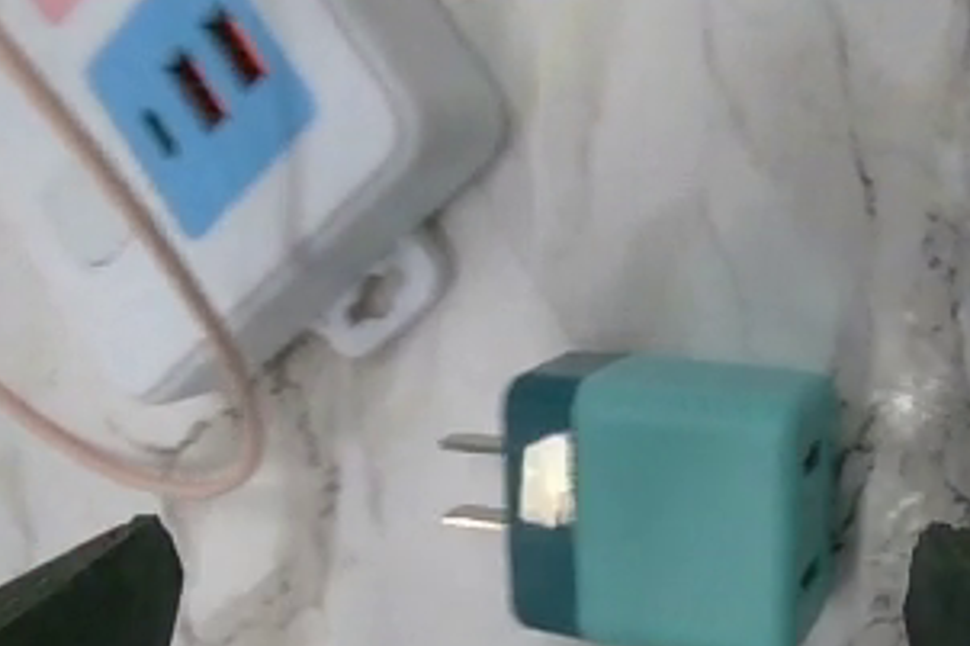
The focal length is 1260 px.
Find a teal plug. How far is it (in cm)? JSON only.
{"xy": [666, 519], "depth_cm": 17.9}
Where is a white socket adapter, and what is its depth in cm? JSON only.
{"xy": [216, 1], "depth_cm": 18.6}
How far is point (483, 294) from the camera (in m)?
0.21
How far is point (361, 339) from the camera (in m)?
0.22
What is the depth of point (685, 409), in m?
0.17
